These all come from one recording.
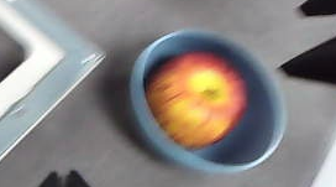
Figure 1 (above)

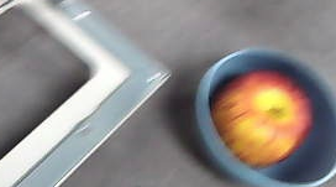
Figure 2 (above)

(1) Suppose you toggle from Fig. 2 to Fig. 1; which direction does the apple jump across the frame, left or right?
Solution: left
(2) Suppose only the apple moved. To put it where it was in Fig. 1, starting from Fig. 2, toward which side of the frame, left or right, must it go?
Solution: left
